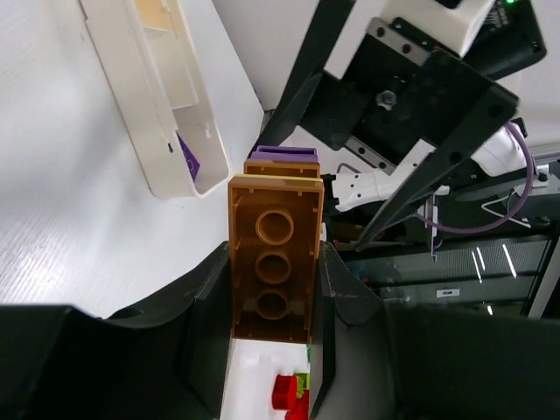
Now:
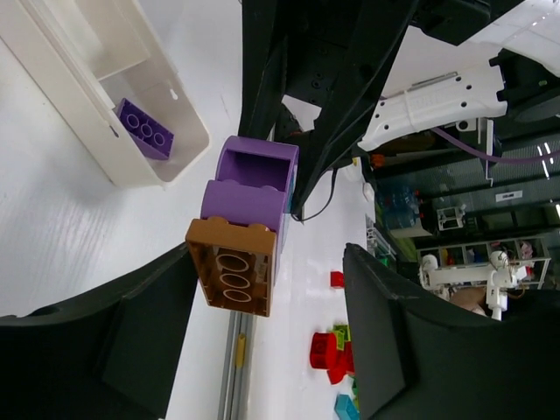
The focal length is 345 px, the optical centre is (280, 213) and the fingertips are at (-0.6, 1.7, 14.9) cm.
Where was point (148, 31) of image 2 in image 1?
[201, 85]
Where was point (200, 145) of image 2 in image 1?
[222, 176]
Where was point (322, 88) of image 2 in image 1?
[330, 126]
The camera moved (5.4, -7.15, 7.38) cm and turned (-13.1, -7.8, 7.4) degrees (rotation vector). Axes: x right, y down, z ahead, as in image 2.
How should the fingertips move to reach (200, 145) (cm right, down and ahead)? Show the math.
In image 1: (222, 176)
Lens distortion: small
With the camera's turn undone = (222, 176) rotated by (13.1, 7.8, -7.4) degrees = (258, 99)
Shift in x = 258 - 200 = 58 px
Pixels from centre = 258 - 280 = -22 px
Depth = (focal length × move right - pixels from centre × move ahead) / shift = (345 × 5.4 - (-22) × 7.38) / 58 = (1863 - (-162.36)) / 58 = 2025.36 / 58 = 34.9 cm
Right of the camera = (x - centre x) × depth / focal length = (200 - 280) × 34.9 / 345 = -8.1 cm
Down from the camera = (y - centre y) × depth / focal length = (145 - 213) × 34.9 / 345 = -6.9 cm
From the fingertips = (right, down, depth) - fingertips = (-8.1, -6.9, 34.9) - (-0.6, 1.7, 14.9) = (-7.5, -8.6, 20.0) cm
Would closing now pinch that exact spot? no
